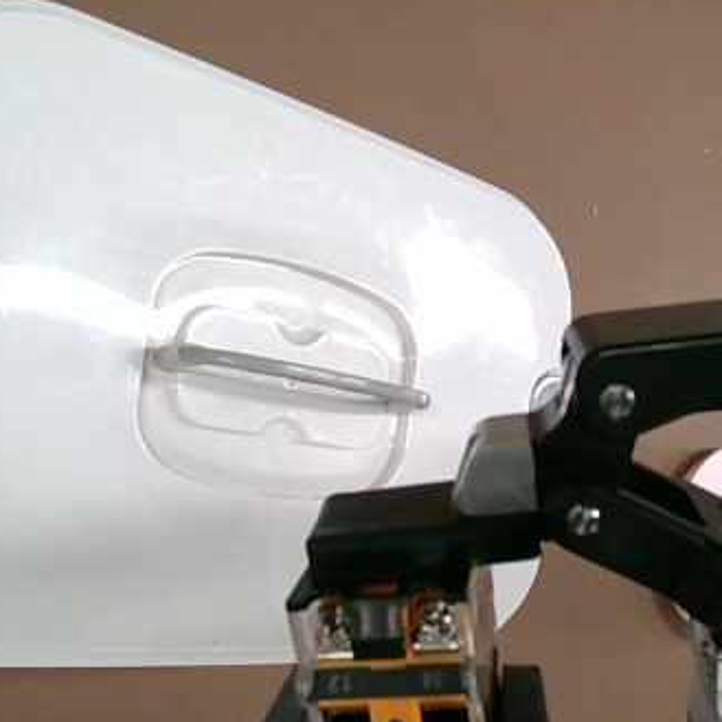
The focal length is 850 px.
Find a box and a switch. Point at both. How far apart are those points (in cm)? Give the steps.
Box: at (42, 457), depth ≈ 29.7 cm
Switch: at (393, 687), depth ≈ 12.3 cm
Gap in the image plane ≈ 14.0 cm
Depth gap = 29.7 - 12.3 = 17.4 cm
Straight-line distance = √(gap in the image plane² + depth gap²) = √(14.0² + 17.4²) = 22.3 cm
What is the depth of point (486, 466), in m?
0.124
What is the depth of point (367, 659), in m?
0.123
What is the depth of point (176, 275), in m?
0.326
